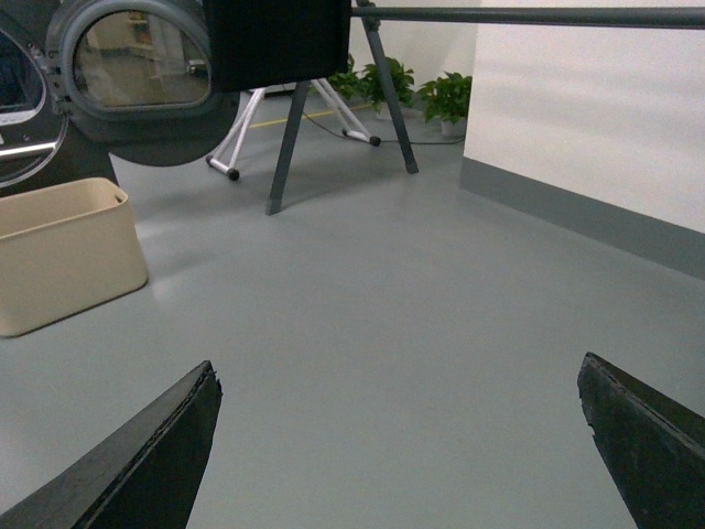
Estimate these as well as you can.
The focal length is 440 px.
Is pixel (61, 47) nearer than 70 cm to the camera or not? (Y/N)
N

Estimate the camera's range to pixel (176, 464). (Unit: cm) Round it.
8

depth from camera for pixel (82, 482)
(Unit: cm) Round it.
7

